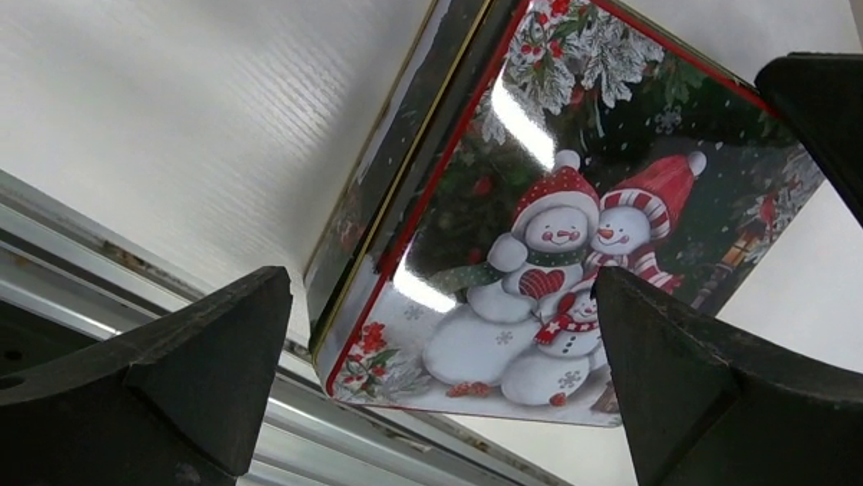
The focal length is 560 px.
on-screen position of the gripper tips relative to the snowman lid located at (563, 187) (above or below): below
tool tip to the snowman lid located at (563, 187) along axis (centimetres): 4.5
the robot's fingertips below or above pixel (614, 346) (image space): above
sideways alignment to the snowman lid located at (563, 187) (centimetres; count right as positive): 3.9
